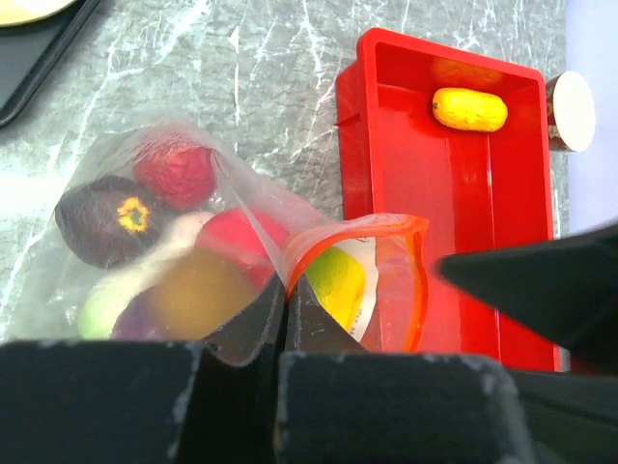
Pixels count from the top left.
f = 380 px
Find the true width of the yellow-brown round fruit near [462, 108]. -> 47 mm.
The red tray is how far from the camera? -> 528 mm.
